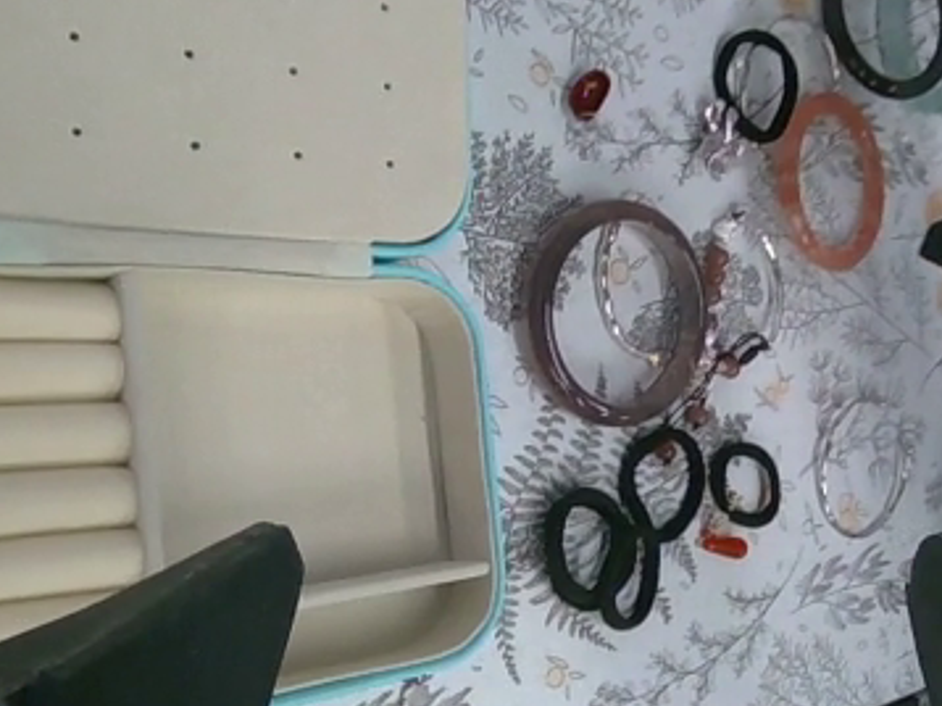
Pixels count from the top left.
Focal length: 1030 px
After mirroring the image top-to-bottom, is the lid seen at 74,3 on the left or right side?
Left.
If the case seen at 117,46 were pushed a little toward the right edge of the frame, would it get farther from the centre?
No.
